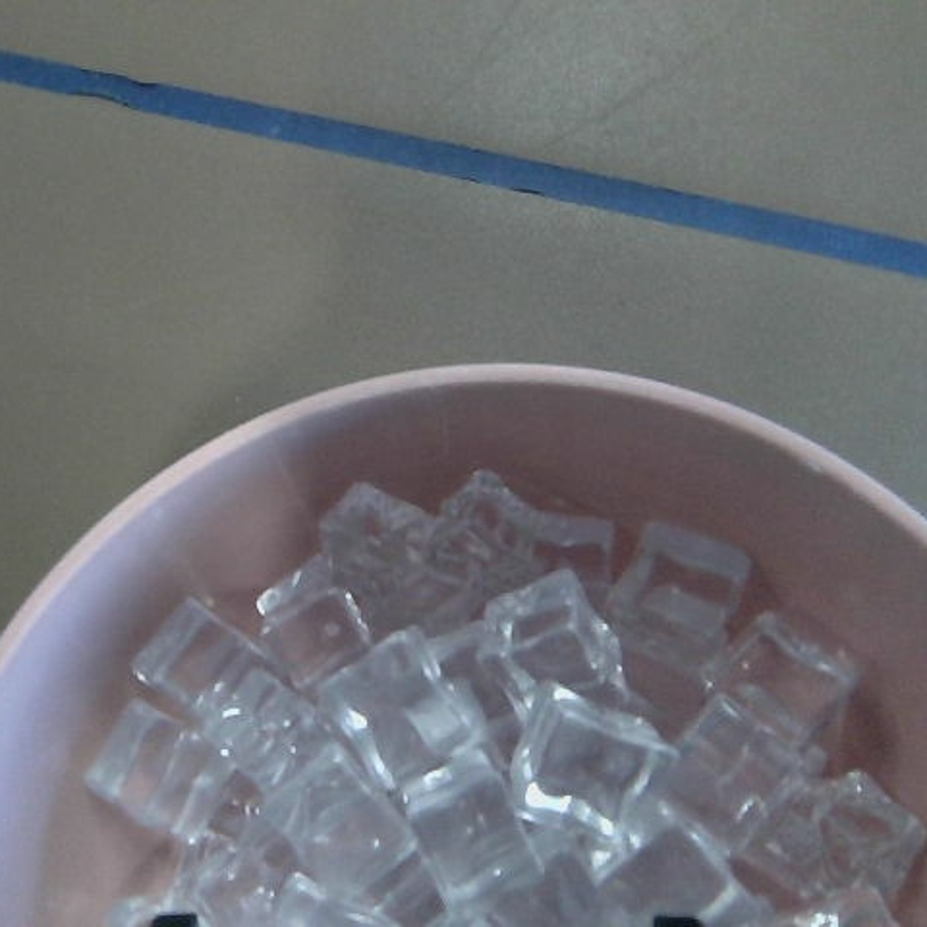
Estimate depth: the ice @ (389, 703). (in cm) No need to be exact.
Around 19 cm.

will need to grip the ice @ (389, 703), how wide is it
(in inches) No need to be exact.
Around 1 in.

